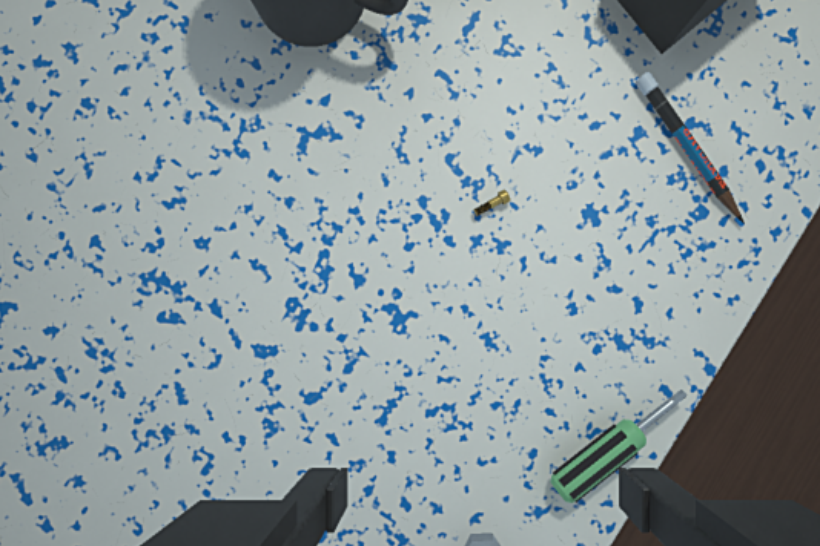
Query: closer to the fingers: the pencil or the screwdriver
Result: The screwdriver
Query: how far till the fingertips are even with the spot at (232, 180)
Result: ~22.7 cm
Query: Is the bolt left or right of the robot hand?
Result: Right
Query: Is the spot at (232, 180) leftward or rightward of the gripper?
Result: Left
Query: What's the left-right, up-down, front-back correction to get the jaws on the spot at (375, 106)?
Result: Left by 5.8 cm, up by 18.7 cm, forward by 22.9 cm
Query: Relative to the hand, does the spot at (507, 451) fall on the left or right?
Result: Right
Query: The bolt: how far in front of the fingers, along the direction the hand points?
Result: ~22.2 cm
